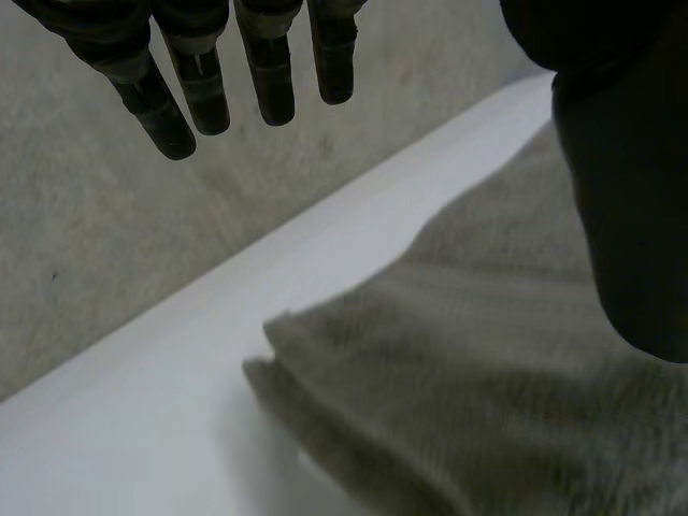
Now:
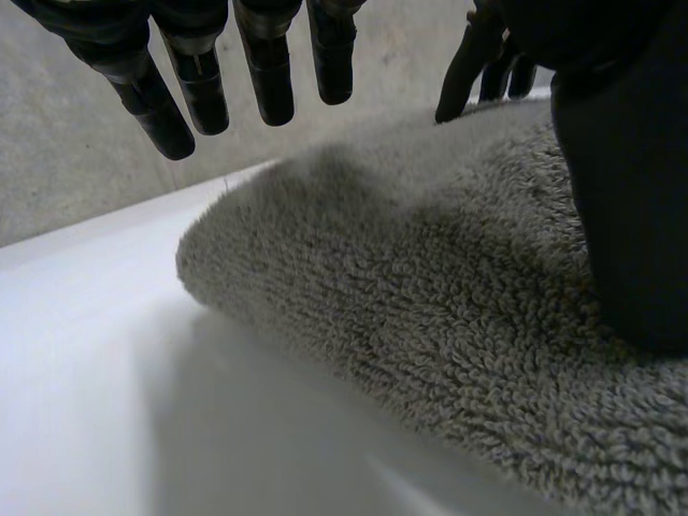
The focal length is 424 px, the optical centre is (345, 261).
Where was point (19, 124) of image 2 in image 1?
[95, 224]
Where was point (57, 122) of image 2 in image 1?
[125, 214]
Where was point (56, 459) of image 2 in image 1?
out of view
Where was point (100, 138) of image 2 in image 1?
[163, 219]
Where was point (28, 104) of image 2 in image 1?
[99, 205]
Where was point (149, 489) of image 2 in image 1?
out of view
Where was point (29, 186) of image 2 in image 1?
[112, 278]
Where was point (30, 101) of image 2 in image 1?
[100, 202]
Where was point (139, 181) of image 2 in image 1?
[204, 250]
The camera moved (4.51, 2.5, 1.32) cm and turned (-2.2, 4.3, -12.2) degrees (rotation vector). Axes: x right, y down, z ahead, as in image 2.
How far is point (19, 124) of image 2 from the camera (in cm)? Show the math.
Same point in image 1: (95, 224)
Lens distortion: small
Without the rotation = (95, 224) rotated by (2.2, -4.3, 12.2) degrees = (65, 147)
Parallax in x = 65 − 19 = 46 px
Pixels from centre = 65 − 345 = -280 px
Depth = (focal length × move right − pixels from centre × move ahead) / parallax = (424 × 4.51 − (-280) × 1.32) / 46 = (1912.24 − (-369.6)) / 46 = 2281.84 / 46 = 49.6 cm
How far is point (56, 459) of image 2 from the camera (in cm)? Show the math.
Same point in image 1: out of view, so can't triangulate
Depth by eye ≈ 20.4 cm
